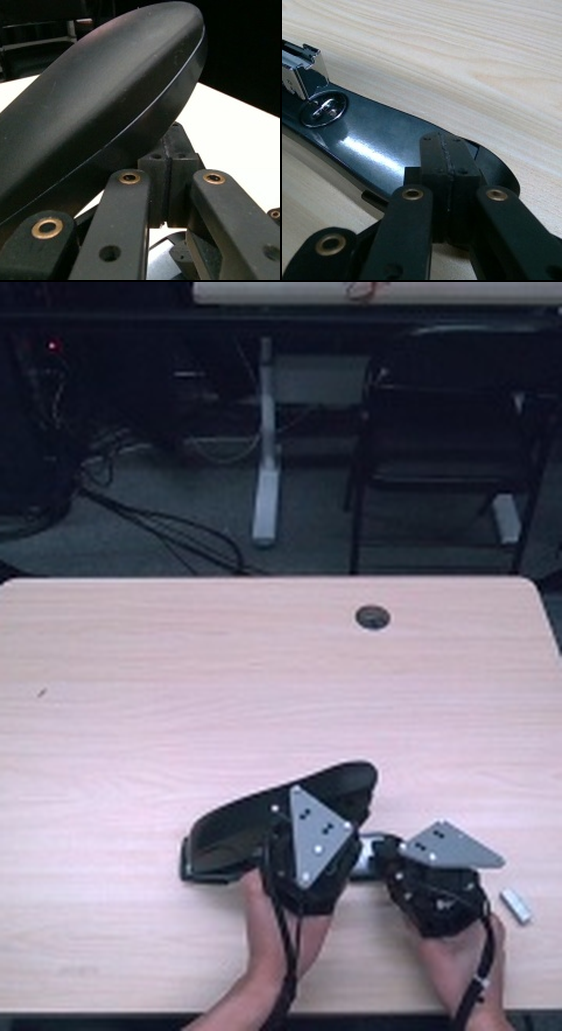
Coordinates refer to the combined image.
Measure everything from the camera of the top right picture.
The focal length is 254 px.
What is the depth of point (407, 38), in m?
0.210
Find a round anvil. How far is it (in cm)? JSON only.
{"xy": [323, 109], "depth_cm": 13.1}
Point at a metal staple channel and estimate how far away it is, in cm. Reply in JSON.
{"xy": [289, 62], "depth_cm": 12.0}
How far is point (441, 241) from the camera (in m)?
0.081
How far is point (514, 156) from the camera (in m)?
0.136
